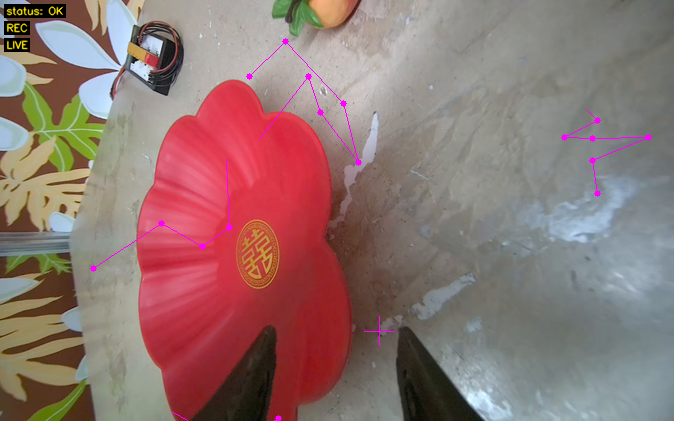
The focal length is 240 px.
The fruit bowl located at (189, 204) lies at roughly 9.8 in from the camera.
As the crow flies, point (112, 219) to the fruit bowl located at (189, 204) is 13.1 in.
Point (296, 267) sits 7.7 in from the camera.
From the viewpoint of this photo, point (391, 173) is 6.3 in away.
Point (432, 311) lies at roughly 5.6 in from the camera.
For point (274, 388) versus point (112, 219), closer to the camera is point (274, 388).
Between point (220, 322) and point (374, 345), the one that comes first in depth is point (374, 345).
